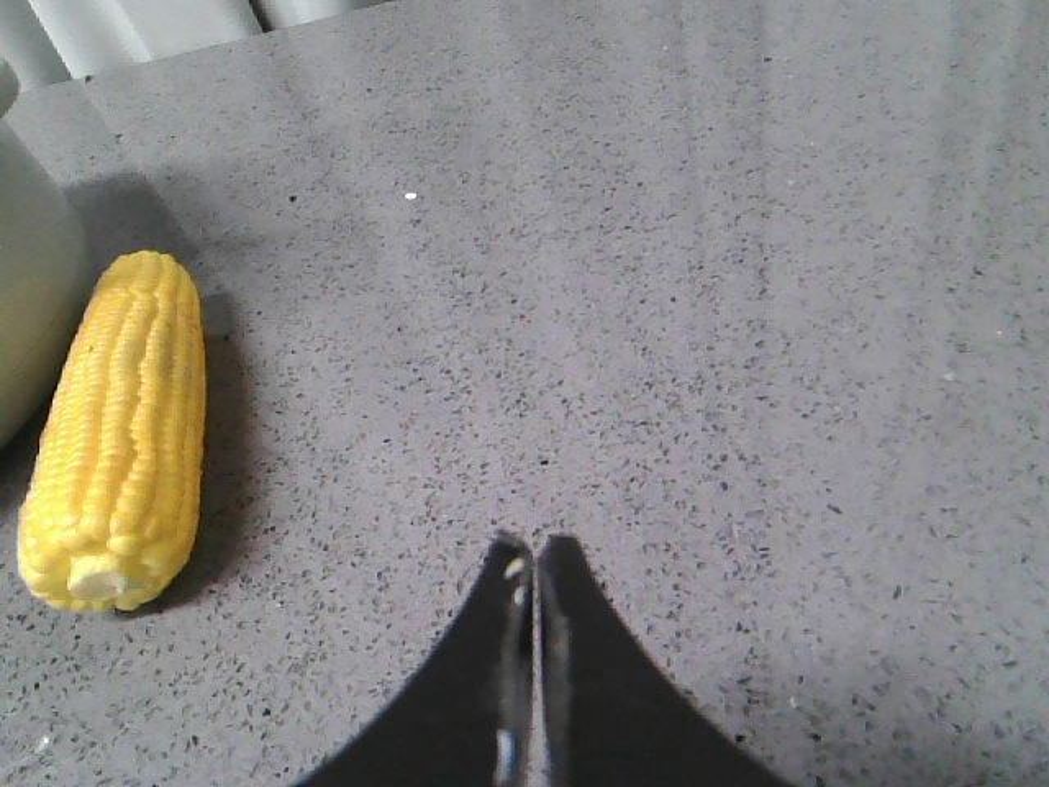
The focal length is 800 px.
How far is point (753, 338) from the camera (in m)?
0.282
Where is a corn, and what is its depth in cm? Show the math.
Pixel: (107, 523)
Endpoints: (49, 413), (201, 456)
Apparent size = sqrt((201 - 49)^2 + (456 - 413)^2) = 158 px
True size: about 4.9 cm
Depth = focal length * true size / apparent size = 800 * 4.9 / 158 = 24.8 cm
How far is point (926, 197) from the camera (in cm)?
31.3
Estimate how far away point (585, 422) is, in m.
0.272
